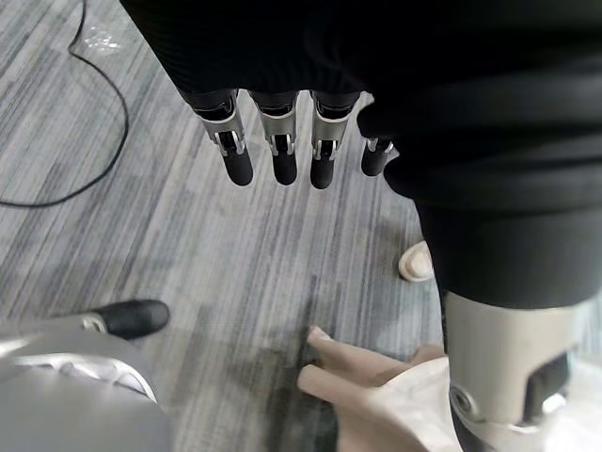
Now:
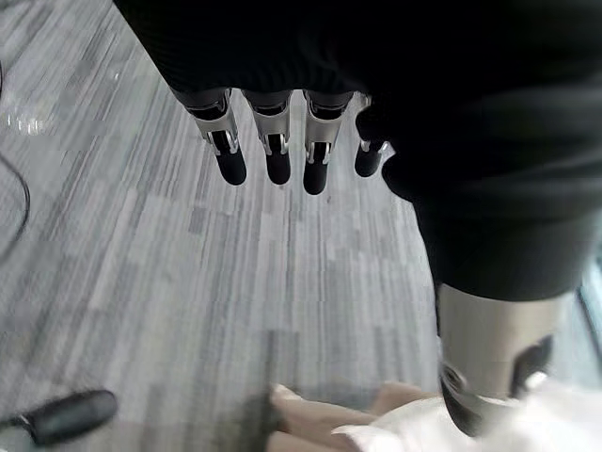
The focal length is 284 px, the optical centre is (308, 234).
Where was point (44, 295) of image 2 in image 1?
[113, 210]
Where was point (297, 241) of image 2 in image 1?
[350, 191]
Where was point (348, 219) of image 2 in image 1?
hidden
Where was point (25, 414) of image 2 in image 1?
[91, 310]
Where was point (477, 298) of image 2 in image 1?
on the gripper
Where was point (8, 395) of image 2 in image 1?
[79, 291]
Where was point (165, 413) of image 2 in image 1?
[210, 331]
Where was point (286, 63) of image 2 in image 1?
on the gripper
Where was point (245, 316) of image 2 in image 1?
[291, 258]
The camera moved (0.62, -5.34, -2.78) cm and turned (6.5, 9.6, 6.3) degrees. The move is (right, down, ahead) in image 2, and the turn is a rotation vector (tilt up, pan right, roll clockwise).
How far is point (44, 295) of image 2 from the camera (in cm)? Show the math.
In image 1: (113, 210)
Lens distortion: small
Without the rotation = (113, 210) rotated by (-6.5, -9.6, -6.3) degrees = (33, 269)
Parallax in y = 269 - 295 = -26 px
Pixels from centre = 269 - 234 = 35 px
Depth = (focal length × move down - pixels from centre × move ahead) / parallax = (284 × (-5.34) - 35 × (-2.78)) / (-26) = (-1516.56 - (-97.3)) / (-26) = -1419.26 / (-26) = 54.6 cm
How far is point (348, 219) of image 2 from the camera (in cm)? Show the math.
In image 1: hidden, so can't triangulate
Depth ≈ 95.2 cm
